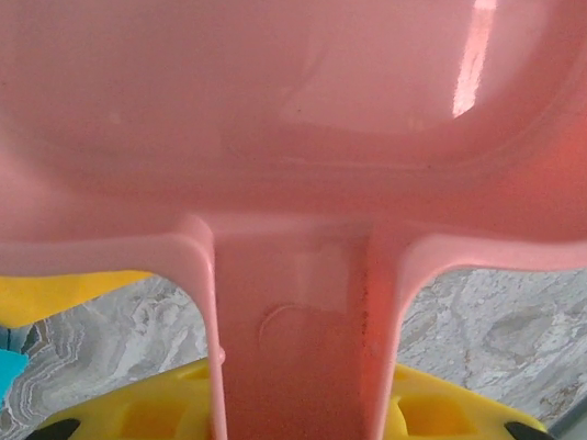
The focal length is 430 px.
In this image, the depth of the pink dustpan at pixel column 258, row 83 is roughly eight centimetres.
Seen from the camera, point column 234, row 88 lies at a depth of eight centimetres.
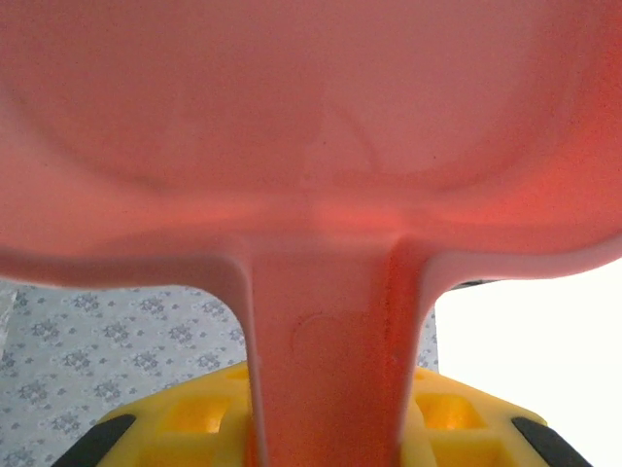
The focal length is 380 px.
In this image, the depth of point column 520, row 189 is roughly eight centimetres.
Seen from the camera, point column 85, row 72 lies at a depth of eight centimetres.
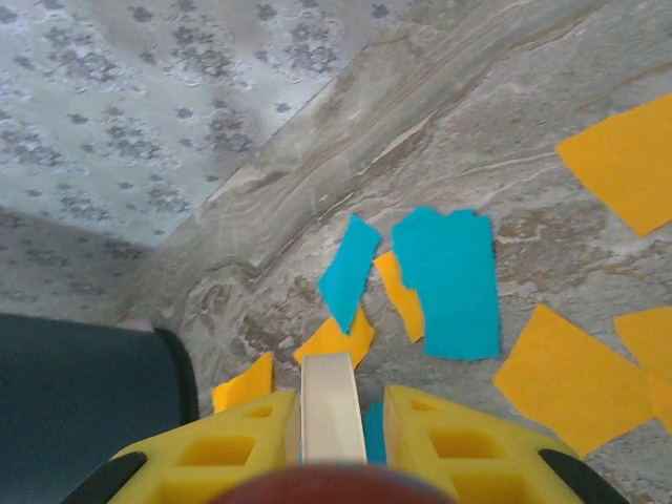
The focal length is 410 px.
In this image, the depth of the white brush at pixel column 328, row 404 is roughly ten centimetres.
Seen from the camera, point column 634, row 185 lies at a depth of eighteen centimetres.
